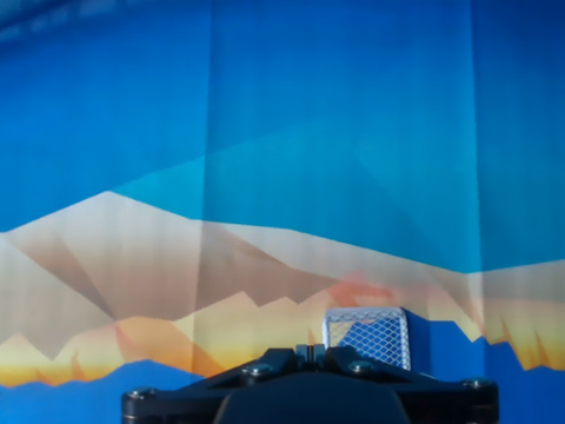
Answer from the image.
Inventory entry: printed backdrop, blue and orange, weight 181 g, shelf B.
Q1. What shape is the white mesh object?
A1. Roughly rectangular, with rounded corners

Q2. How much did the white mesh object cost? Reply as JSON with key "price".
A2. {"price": "can't tell from the photo"}

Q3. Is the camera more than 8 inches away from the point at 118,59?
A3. Yes.

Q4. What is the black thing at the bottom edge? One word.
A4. Gripper

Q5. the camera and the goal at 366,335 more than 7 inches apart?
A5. Yes.

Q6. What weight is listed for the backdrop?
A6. The listed weight is 181 g.

